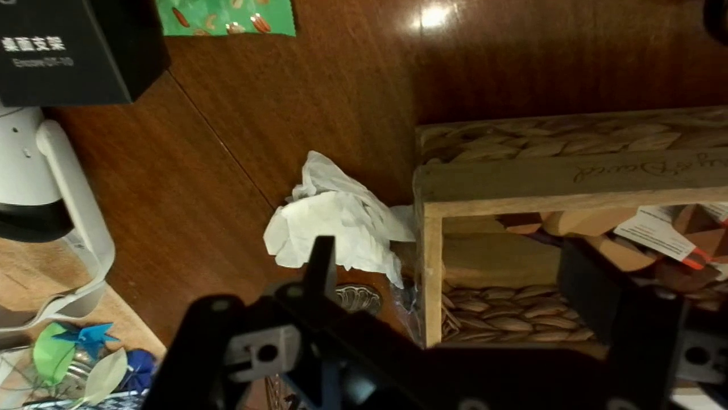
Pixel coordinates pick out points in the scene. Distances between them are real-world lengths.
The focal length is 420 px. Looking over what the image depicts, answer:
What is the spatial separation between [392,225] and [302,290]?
26.7 cm

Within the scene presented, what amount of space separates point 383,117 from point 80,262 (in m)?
0.362

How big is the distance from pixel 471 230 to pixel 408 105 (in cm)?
12.9

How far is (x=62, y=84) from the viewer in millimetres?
261

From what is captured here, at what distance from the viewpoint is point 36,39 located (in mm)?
243

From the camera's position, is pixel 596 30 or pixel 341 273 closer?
pixel 596 30

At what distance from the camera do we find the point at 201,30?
280 millimetres

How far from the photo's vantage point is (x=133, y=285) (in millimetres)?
482

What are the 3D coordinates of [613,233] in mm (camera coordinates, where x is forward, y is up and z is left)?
(359, -23, -212)

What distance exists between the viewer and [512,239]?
1.238ft

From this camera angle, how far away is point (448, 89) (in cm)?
31.6

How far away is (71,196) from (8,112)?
0.231 ft

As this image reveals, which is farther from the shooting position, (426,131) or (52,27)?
(426,131)

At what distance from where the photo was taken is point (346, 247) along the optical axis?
0.382m

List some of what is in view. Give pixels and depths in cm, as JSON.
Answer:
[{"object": "basket", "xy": [511, 181], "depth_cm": 24.4}]

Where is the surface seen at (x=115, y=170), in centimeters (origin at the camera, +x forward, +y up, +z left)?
(38.0, 3.3, 23.0)

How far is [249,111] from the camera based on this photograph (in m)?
0.336

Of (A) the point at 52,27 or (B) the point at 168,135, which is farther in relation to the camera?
(B) the point at 168,135
